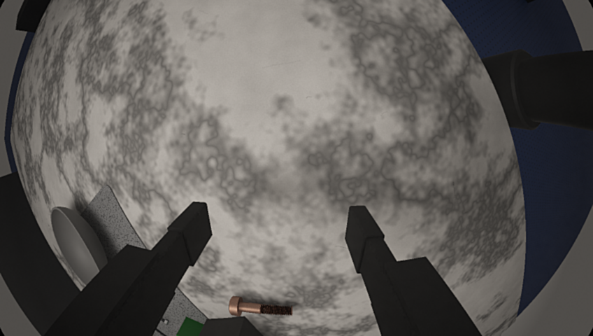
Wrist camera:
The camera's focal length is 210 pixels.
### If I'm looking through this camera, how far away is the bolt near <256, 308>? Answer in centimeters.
18 cm

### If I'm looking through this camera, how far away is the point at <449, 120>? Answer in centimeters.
15 cm

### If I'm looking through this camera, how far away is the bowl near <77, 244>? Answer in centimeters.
19 cm

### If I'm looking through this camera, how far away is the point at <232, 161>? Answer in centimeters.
16 cm

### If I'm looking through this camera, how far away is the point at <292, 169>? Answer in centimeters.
16 cm

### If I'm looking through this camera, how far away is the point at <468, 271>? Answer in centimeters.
18 cm

